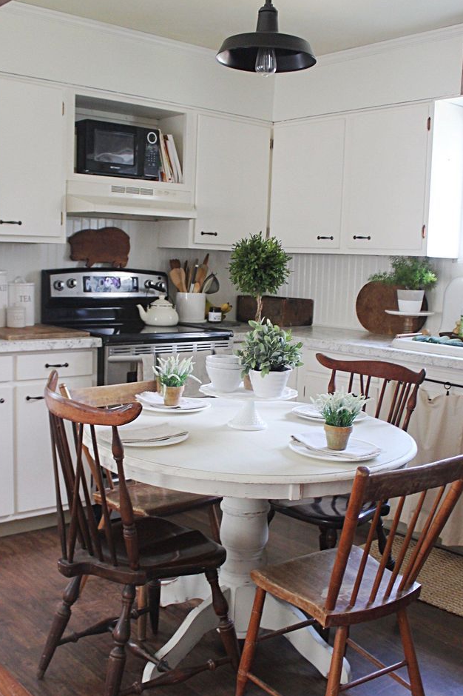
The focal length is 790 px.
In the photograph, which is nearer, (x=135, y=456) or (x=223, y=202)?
(x=135, y=456)

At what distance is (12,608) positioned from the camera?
2.95 metres

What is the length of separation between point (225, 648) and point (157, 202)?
8.39 feet

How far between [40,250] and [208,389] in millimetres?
1844

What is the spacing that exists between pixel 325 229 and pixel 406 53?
102 cm

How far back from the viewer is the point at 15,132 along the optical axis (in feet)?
12.4

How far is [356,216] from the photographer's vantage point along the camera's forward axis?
4435 millimetres

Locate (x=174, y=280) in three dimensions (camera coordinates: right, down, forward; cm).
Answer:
(-34, -40, 470)

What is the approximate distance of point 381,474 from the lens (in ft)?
6.28

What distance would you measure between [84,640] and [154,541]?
24.2 inches

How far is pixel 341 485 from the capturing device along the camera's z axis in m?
2.23

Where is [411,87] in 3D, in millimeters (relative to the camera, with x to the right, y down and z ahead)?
(930, -1343, 4144)

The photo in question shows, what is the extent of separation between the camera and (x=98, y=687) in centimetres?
244

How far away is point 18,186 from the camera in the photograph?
381cm

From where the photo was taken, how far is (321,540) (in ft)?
9.51

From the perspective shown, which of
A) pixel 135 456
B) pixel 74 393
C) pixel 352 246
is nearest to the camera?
pixel 135 456

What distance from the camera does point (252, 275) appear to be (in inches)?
113

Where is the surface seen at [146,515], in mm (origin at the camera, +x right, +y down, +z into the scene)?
(-292, 579, 2710)

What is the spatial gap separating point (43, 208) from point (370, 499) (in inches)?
102

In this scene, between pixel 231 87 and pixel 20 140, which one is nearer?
pixel 20 140

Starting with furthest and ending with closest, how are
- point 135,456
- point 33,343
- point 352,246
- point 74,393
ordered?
point 352,246
point 33,343
point 74,393
point 135,456

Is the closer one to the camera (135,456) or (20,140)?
(135,456)

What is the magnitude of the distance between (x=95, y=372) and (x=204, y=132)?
157 centimetres
